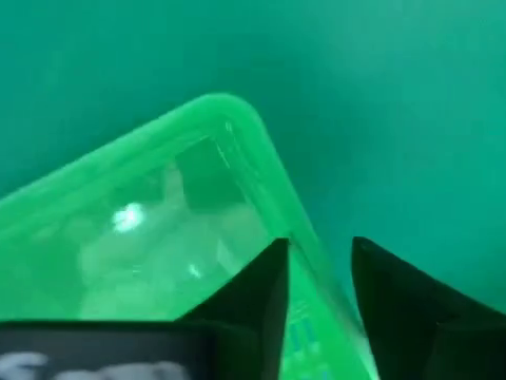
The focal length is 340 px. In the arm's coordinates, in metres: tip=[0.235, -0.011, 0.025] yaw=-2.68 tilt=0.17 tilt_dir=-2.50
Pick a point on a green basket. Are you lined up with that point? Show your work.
Green basket: pixel (70, 252)
Spot straight below the gripper: (299, 213)
Offset right in the picture ≈ -0.087 m
Offset up in the picture ≈ -0.009 m
Picture right, in the arm's axes = (cos(yaw), sin(yaw)) = (cos(-2.68), sin(-2.68)) = (-0.895, -0.445)
Picture up, in the arm's axes = (-sin(yaw), cos(yaw)) = (0.445, -0.895)
Move = offset right × picture right + offset up × picture up = -0.087 × (-0.895, -0.445) + (-0.009) × (0.445, -0.895) = (0.074, 0.047) m
New position = tip + move = (0.235, -0.011) + (0.074, 0.047) = (0.309, 0.036) m
Distance to move = √(0.074² + 0.047²) = 0.088 m
Lined up (within 0.02 m)? 0.088 ≥ 0.02, so no
